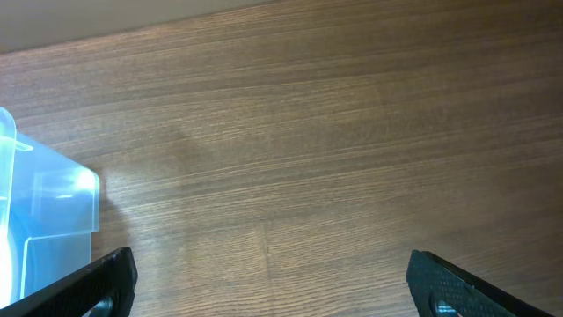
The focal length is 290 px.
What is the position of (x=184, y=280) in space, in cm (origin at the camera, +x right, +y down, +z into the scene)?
(-9.9, 12.8, 29.6)

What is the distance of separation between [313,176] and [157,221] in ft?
0.590

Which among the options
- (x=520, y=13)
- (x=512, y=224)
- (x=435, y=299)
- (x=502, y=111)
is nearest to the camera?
(x=435, y=299)

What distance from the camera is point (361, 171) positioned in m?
0.329

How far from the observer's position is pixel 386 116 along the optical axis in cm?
34.8

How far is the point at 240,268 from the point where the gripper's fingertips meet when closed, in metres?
0.224

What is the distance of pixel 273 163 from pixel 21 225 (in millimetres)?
225

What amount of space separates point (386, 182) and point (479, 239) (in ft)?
0.376

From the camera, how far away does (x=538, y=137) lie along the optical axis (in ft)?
1.119

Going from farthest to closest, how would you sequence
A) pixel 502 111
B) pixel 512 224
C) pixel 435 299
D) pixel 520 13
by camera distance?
1. pixel 520 13
2. pixel 502 111
3. pixel 512 224
4. pixel 435 299

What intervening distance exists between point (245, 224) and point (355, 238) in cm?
12.0

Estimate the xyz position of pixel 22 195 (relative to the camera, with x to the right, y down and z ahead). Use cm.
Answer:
(-19.3, 2.9, 21.2)

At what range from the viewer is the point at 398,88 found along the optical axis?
35.9cm

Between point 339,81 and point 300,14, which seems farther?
point 300,14

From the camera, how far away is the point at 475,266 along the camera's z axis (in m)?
0.300

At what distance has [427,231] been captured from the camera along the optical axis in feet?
1.018

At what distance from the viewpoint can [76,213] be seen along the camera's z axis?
0.278 meters

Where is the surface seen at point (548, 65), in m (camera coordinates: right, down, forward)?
(0.351, -0.120, 0.369)

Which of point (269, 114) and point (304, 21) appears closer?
point (269, 114)

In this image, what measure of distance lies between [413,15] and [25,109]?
520 mm

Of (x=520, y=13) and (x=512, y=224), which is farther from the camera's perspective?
(x=520, y=13)

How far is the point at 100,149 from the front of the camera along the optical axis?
33.5cm

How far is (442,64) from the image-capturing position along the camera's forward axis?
1.211ft

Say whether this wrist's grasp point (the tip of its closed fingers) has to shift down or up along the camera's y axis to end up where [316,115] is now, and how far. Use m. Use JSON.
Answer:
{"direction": "up", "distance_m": 0.085}

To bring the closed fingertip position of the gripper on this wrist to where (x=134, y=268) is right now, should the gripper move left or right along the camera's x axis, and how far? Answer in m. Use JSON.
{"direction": "left", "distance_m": 0.048}

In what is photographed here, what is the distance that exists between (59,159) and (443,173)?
1.313ft

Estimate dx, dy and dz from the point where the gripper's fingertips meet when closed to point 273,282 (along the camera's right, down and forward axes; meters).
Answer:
(-0.006, 0.095, 0.201)
